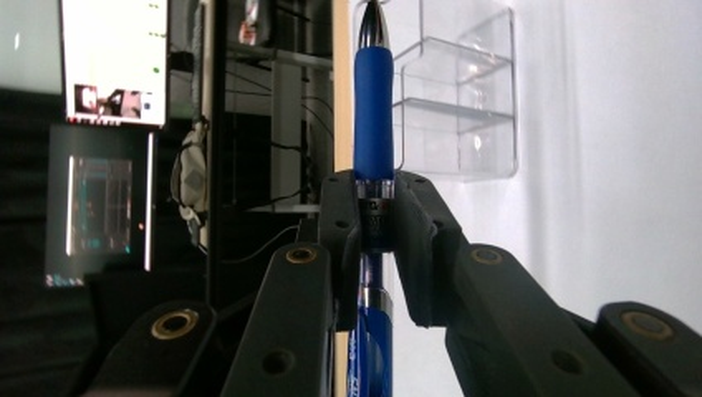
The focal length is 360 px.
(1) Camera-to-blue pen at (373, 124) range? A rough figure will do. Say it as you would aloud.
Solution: Four inches
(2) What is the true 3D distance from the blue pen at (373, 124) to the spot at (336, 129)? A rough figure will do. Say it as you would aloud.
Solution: Nineteen inches
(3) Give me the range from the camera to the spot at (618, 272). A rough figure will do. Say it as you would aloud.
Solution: Eight inches
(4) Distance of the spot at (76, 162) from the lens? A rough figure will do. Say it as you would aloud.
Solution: Fifty-three inches
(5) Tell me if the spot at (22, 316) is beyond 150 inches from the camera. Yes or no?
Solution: No
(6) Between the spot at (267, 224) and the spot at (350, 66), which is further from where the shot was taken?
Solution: The spot at (267, 224)
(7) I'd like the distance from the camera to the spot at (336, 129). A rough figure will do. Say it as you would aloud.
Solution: Twenty-three inches
